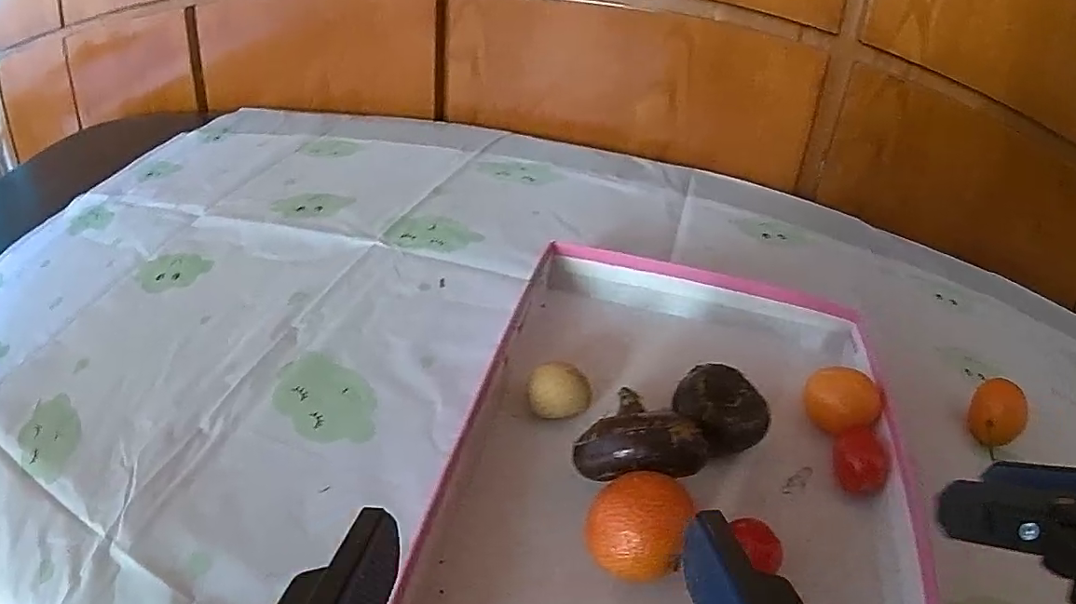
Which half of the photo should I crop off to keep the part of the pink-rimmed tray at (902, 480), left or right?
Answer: Left
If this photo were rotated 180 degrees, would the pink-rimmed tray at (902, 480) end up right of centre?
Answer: No
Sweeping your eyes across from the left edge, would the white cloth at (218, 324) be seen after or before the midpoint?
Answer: Before
